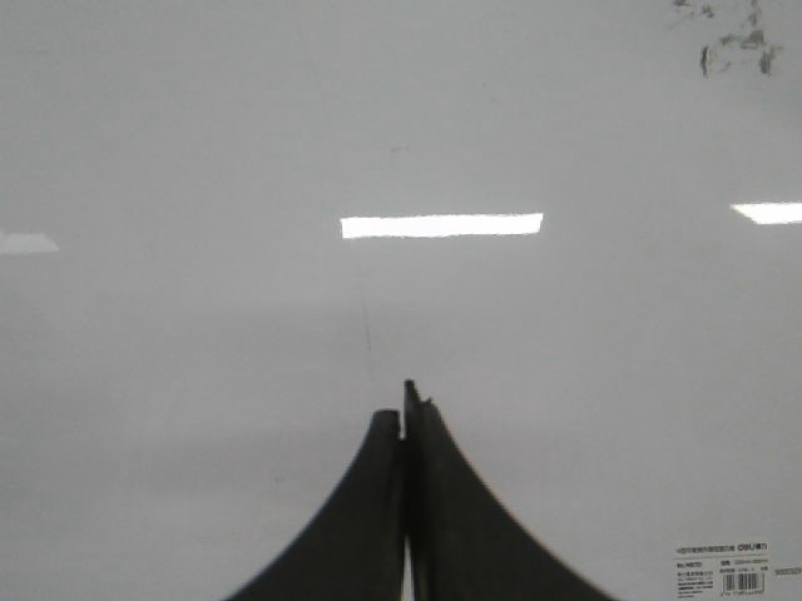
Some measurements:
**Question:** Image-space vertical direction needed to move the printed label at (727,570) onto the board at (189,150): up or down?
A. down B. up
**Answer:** B

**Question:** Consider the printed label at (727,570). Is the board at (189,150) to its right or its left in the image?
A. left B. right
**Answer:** A

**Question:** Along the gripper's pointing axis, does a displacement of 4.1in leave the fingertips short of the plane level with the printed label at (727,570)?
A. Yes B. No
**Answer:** A

